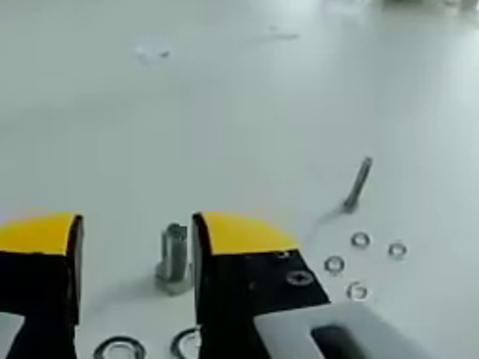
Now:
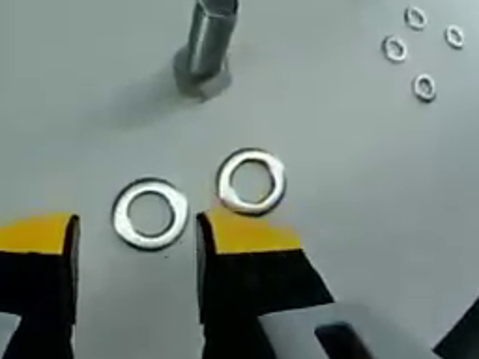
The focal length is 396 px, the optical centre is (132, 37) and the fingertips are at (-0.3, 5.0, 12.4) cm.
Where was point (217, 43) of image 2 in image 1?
[176, 257]
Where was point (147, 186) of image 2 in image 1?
[121, 342]
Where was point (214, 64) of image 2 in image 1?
[177, 271]
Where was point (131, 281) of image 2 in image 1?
out of view
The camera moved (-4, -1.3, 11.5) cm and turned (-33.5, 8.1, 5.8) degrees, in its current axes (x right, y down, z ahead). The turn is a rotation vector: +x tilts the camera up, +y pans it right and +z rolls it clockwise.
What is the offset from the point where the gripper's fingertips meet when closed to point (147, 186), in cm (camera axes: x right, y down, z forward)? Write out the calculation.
Same point in image 1: (121, 342)
Lens distortion: too large to triangulate
Depth by eye ≈ 18.8 cm
Right of the camera ≈ 0.7 cm
Down from the camera ≈ 7.5 cm
From the fingertips = (right, down, depth) − fingertips = (0.7, 7.5, 18.8) − (-0.3, 5.0, 12.4) = (1.0, 2.5, 6.4) cm
Is that point where the fingertips would close? no
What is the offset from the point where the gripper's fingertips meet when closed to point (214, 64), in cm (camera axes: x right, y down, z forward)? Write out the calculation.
Same point in image 1: (177, 271)
Lens distortion: too large to triangulate
Depth by eye ≈ 19.3 cm
Right of the camera = (x − centre x) × depth / focal length = (214 − 132) × 19.3 / 396 = 4.0 cm
Down from the camera = (y − centre y) × depth / focal length = (64 − 37) × 19.3 / 396 = 1.3 cm
From the fingertips = (right, down, depth) − fingertips = (4.0, 1.3, 19.3) − (-0.3, 5.0, 12.4) = (4.3, -3.7, 6.9) cm
Is that point where the fingertips would close? no
